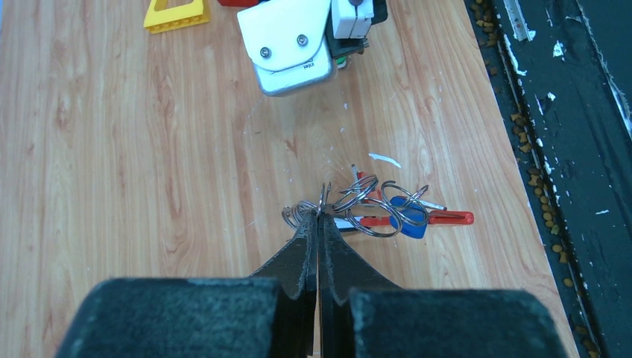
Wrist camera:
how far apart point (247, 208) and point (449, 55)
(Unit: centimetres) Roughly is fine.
About 26 centimetres.
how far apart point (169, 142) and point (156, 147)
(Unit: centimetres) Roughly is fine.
About 2 centimetres.
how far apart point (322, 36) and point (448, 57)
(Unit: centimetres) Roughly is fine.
About 20 centimetres.
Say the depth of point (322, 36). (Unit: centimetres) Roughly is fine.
About 16 centimetres.
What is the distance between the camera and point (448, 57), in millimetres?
About 314 millimetres.
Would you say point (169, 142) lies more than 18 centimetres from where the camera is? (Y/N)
Y.
